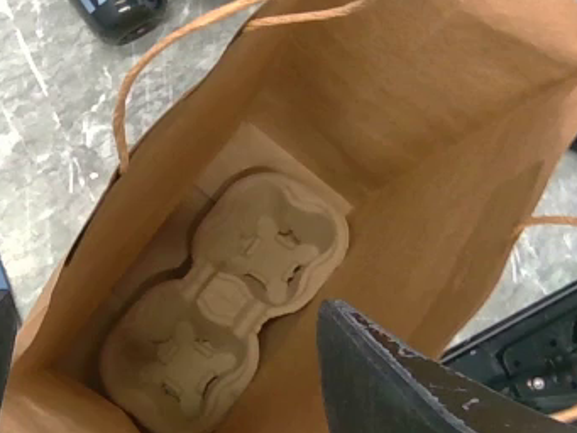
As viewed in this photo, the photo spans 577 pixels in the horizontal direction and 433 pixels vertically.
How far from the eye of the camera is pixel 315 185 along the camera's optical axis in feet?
1.848

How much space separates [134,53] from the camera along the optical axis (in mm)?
548

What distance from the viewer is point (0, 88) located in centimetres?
50.9

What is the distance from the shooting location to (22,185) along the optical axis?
0.502 m

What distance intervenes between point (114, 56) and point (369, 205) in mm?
242

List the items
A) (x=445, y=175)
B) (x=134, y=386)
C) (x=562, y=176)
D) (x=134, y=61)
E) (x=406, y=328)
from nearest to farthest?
(x=406, y=328), (x=445, y=175), (x=134, y=386), (x=134, y=61), (x=562, y=176)

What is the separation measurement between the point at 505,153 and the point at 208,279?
247 mm

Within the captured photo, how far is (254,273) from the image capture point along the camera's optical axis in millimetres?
518

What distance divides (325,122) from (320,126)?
1.1 cm

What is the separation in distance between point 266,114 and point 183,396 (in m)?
0.233

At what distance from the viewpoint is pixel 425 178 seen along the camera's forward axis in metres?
0.425

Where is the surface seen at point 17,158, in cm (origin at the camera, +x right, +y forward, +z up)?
(-21.5, 50.4, 4.7)

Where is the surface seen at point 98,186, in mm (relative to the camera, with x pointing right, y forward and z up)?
(-153, 521, 24)

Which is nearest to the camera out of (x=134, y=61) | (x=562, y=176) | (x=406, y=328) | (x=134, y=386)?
(x=406, y=328)

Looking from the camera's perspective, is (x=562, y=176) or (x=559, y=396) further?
(x=562, y=176)

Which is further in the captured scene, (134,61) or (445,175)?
(134,61)

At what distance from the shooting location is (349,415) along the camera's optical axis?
0.124 meters

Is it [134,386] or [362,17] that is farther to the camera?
[134,386]

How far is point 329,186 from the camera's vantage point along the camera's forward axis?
56.4cm

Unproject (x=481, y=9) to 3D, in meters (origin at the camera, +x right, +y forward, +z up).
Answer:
(0.083, 0.306, 0.091)

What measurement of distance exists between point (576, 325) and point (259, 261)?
0.971ft

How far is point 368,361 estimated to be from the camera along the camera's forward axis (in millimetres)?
111

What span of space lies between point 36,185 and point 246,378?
222 mm
